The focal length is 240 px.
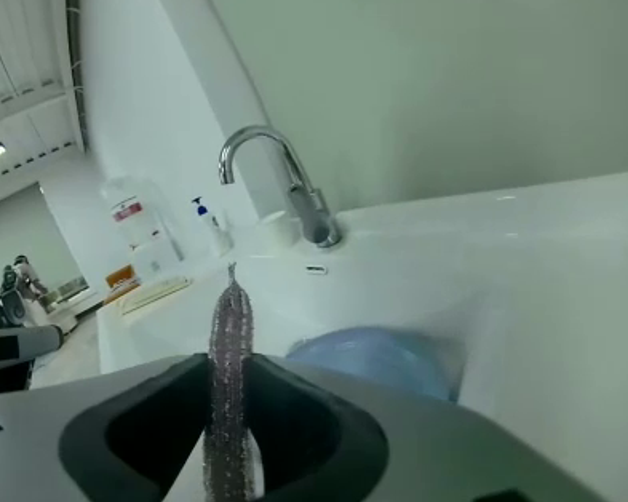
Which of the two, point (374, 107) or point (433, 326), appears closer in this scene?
point (433, 326)

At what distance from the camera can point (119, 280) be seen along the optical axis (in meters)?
2.484

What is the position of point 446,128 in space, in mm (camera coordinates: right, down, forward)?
(266, -222, 438)

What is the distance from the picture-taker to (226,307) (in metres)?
0.103

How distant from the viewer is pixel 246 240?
2.328 ft

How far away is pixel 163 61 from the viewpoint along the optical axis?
0.551 m

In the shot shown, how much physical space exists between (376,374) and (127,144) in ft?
5.650

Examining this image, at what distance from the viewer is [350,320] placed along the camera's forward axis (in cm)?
44.0

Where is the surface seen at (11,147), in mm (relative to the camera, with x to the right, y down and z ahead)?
(-3758, -1352, 1350)

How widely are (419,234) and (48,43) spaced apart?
112.14 inches

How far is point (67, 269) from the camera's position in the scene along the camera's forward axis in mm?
2435

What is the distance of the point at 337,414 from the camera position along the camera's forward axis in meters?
0.069

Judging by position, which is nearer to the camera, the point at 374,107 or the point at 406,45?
the point at 406,45

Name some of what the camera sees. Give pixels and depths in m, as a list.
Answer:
- plate [374,357]: 0.369 m
- scrubber [230,398]: 0.095 m

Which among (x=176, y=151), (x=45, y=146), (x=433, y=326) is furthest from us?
(x=45, y=146)

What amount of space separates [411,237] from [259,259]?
12.73 inches

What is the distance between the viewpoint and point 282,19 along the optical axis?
465 mm

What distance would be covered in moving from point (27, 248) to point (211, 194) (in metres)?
3.969
